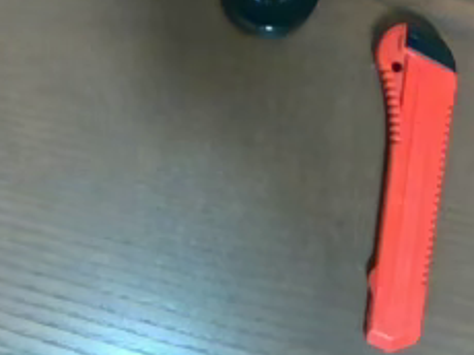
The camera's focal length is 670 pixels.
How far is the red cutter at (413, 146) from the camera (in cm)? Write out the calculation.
Physical size ~ 14.9 cm
Endpoints: (405, 348), (418, 22)
Apparent size = sqrt((418 - 405)**2 + (348 - 22)**2) = 326 px
Distance from the camera = focal length * physical size / apparent size = 670 * 14.9 / 326 = 30.6 cm
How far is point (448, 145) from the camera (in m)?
0.320
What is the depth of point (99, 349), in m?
0.307
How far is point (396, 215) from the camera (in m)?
0.303
